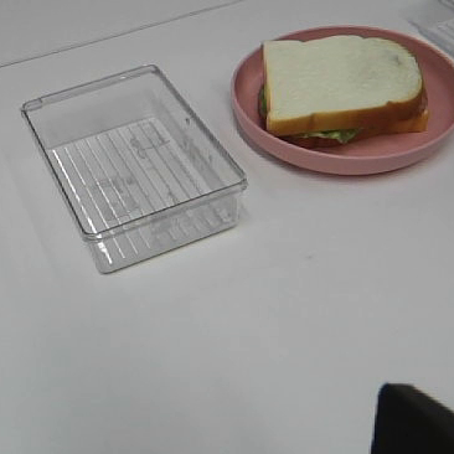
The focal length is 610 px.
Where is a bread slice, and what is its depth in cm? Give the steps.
Position in the image: (339, 81)
Edge pixels: (266, 88), (422, 78)
Apparent size = √((422 − 266)² + (88 − 78)²) = 156 px
Physical size ≈ 13.3 cm
Distance from the camera = focal length × physical size / apparent size = 610 × 13.3 / 156 = 52.0 cm
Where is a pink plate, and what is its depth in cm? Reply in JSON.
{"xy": [391, 151], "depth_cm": 53.8}
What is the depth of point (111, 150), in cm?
57.8
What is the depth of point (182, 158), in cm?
56.2
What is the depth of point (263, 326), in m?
0.435
